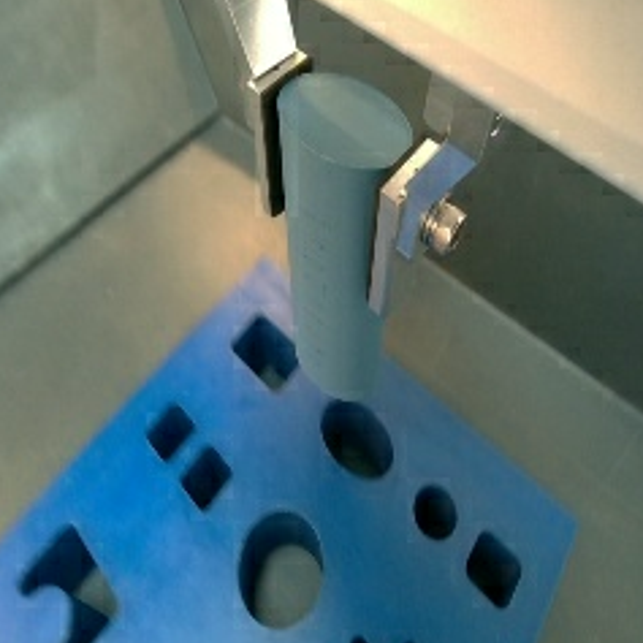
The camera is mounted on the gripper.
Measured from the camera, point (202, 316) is 347 mm away.
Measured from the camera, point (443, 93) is 101 mm away.
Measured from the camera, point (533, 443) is 289 mm away.
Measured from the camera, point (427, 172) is 108 mm away.
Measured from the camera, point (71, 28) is 401 mm away.
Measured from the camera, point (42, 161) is 385 mm away.
